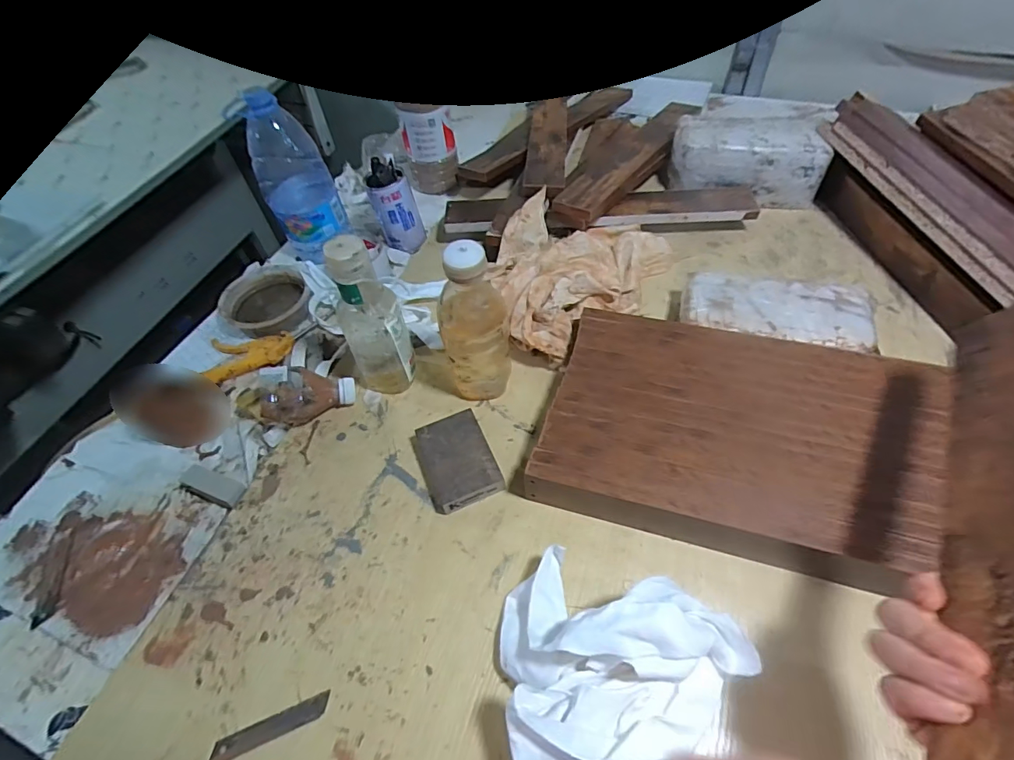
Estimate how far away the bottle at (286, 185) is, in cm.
71.0
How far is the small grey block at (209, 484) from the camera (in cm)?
54.0
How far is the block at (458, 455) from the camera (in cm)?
53.1
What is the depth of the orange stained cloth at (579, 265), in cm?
65.6
